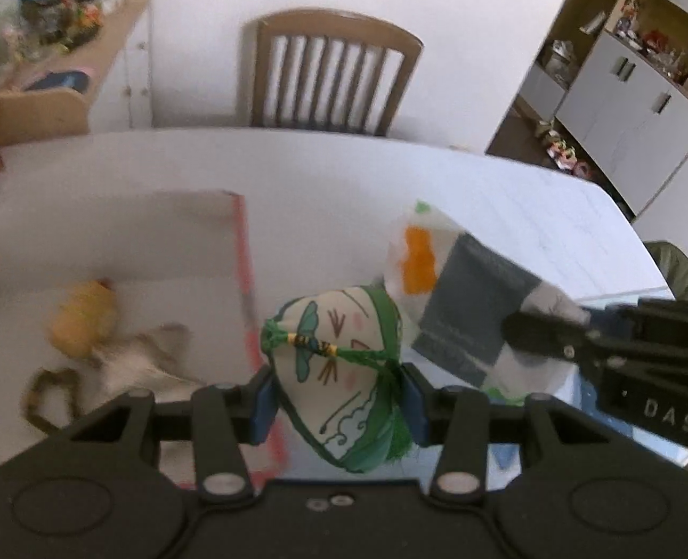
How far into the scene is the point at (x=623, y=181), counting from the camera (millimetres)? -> Estimated at 1898mm.
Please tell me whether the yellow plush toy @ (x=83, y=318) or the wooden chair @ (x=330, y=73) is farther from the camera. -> The wooden chair, by depth.
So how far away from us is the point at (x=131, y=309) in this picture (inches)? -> It's 12.7in away.
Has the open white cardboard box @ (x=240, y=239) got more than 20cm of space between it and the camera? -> yes
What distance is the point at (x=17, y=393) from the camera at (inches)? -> Around 9.8in.
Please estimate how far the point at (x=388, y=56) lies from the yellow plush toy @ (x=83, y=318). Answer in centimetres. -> Roughly 107.0cm in a straight line.
